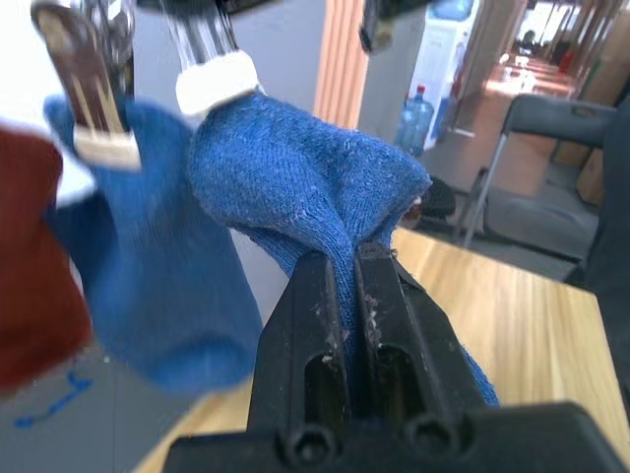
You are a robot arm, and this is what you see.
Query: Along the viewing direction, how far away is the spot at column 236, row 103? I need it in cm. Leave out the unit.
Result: 10.6
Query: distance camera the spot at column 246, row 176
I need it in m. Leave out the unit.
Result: 0.097
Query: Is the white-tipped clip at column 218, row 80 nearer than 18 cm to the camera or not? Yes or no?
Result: yes
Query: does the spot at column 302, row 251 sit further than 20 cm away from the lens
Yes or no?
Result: no
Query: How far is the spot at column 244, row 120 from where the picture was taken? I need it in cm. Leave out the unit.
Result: 10.4
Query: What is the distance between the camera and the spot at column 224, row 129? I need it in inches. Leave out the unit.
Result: 4.1
